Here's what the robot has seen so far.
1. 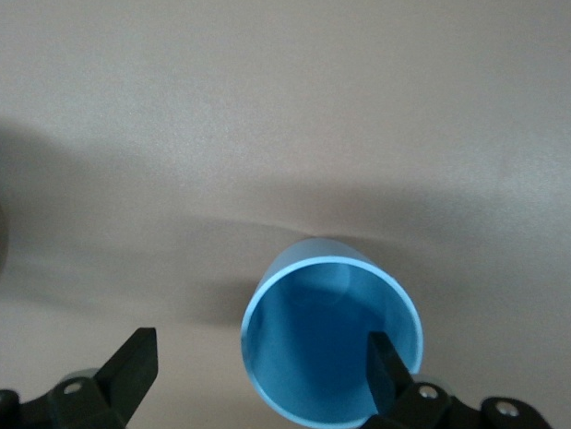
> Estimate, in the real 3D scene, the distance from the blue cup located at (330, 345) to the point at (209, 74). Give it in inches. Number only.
7.5
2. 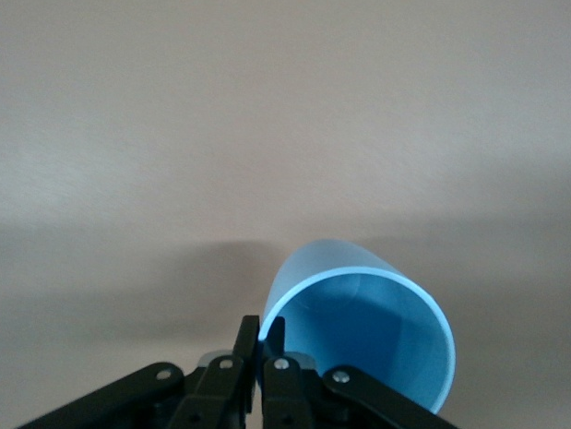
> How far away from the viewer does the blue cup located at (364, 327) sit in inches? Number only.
8.3
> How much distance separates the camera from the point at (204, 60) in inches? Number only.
11.8
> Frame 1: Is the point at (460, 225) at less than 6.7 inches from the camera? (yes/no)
no
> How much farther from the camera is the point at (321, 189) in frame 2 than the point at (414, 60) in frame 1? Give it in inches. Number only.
3.1
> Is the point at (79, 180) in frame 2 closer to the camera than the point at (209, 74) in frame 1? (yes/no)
no
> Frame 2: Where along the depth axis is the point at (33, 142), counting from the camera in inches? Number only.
11.3
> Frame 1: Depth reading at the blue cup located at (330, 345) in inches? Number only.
8.4
